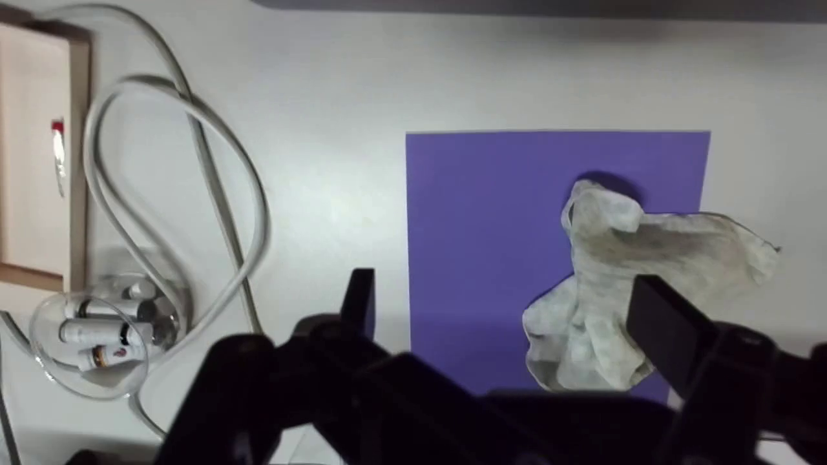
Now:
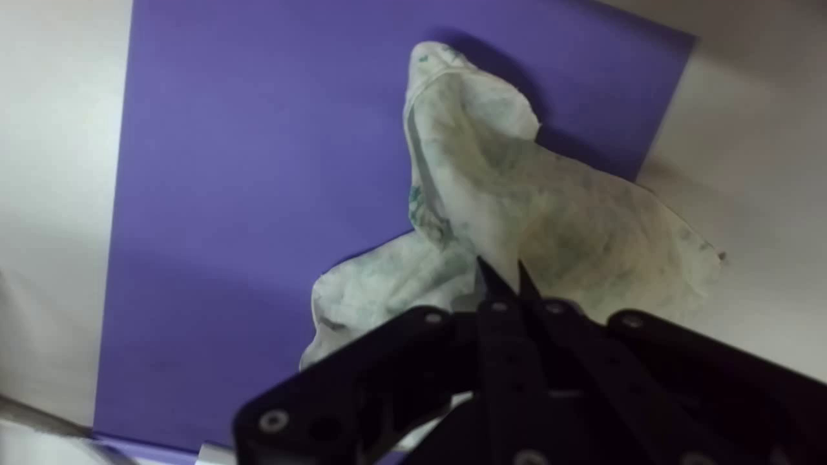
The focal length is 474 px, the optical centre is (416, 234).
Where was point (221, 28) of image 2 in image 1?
[449, 200]
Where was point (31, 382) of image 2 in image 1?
hidden
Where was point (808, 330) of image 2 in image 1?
out of view
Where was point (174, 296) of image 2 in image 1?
[446, 339]
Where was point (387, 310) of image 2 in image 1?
[570, 322]
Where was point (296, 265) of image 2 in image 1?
[509, 308]
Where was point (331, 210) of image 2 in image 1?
[522, 274]
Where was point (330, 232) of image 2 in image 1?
[524, 285]
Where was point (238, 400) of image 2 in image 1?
[490, 390]
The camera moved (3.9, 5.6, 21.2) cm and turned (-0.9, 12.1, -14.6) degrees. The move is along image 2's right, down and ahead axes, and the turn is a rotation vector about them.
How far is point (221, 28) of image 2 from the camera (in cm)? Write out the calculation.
Same point in image 1: (449, 200)
Lens distortion: small
Without the rotation = (449, 200) rotated by (0.9, -12.1, 14.6) degrees = (358, 189)
Disparity in y = 189 - 28 = 161 px
Pixels from centre = 189 - 234 = -45 px
Depth = (focal length * move down - pixels from centre * move ahead) / disparity = (474 * 5.6 - (-45) * 21.2) / 161 = (2654.4 - (-954)) / 161 = 3608.4 / 161 = 22.4 cm
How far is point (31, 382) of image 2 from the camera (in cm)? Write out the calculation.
Same point in image 1: hidden, so can't triangulate
Depth ≈ 28.3 cm
